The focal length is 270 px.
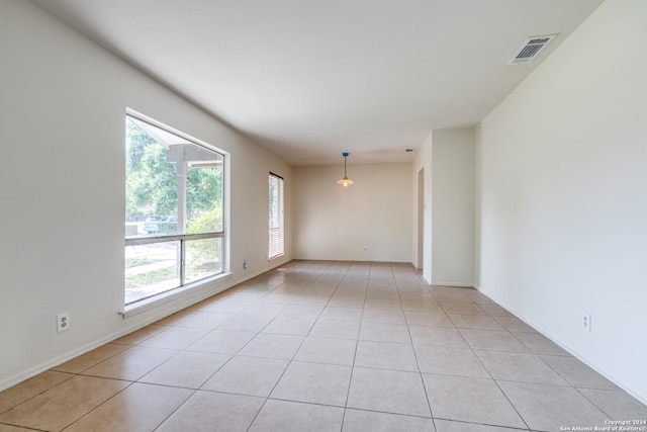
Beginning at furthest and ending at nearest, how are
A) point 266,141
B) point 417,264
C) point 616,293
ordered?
point 417,264, point 266,141, point 616,293

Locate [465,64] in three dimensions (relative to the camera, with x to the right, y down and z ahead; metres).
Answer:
(1.43, -1.53, 2.75)

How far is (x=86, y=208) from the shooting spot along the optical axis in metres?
2.34

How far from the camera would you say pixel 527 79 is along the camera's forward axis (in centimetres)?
300

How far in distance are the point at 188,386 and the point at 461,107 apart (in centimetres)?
437

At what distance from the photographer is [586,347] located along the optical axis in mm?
2162

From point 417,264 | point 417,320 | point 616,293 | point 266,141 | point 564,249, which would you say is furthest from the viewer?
point 417,264

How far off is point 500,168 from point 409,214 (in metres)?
3.73

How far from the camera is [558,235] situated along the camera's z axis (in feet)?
8.20

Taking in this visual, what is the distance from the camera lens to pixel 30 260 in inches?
77.2

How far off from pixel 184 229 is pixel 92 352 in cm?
170

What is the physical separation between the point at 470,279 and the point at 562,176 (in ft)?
8.74

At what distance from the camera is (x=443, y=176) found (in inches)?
186

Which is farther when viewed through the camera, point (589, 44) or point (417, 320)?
point (417, 320)

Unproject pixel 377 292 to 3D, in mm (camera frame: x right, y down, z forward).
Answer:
(861, 1224, 4348)

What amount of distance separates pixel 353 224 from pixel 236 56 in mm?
5613

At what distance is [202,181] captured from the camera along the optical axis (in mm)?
4094

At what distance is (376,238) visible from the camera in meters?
7.54

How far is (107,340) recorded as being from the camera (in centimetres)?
252

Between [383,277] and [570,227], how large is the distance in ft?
11.4

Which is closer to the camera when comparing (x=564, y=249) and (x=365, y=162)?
(x=564, y=249)

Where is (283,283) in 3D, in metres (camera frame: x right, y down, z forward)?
(-0.72, 1.22, 4.91)
